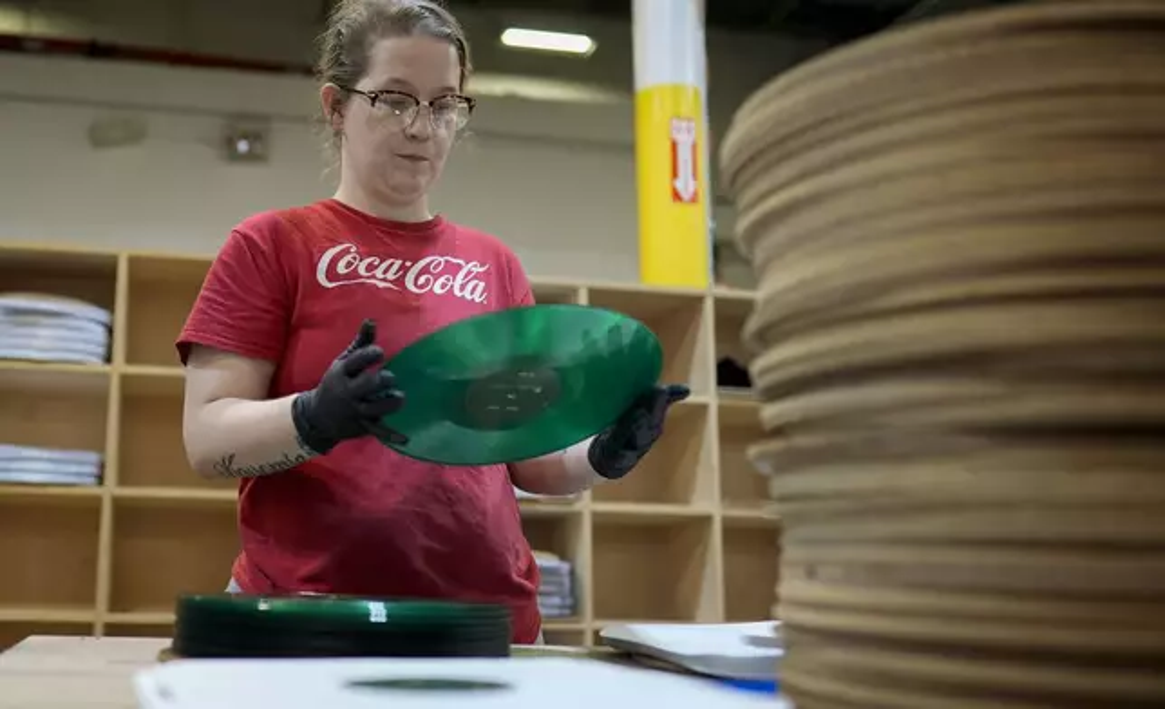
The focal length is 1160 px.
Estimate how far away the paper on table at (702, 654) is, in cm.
87.8
